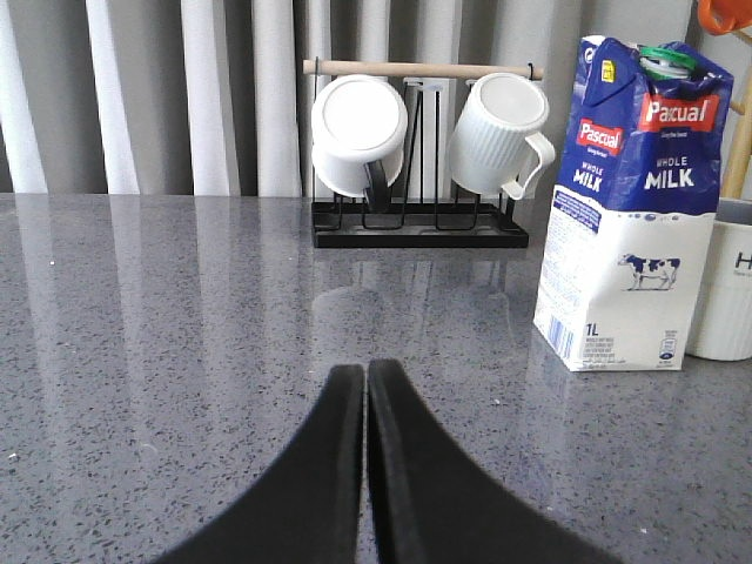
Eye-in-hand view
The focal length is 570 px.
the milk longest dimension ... 194 mm.
